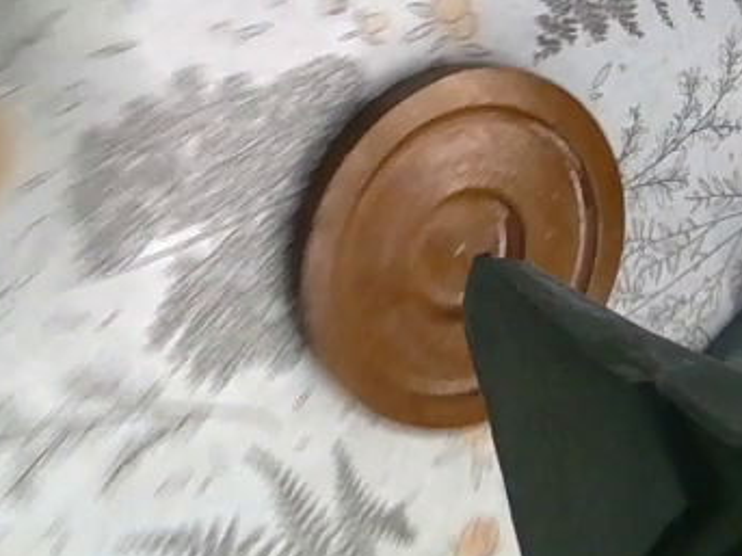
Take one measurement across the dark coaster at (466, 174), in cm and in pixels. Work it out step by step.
Real size ≈ 10.6 cm
Opposite edges: (325, 363), (582, 106)
Size in pixels = √((582 − 325)² + (363 − 106)²) = 363 px
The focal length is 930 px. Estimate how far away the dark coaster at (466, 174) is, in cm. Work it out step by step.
Depth = focal length × real size / size in pixels = 930 × 10.6 / 363 = 27.2 cm
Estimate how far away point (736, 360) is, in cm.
32.1
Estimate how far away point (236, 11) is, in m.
0.238
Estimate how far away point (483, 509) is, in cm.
30.4
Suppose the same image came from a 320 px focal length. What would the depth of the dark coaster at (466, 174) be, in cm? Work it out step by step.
Depth = focal length × real size / size in pixels = 320 × 10.6 / 363 = 9.3 cm
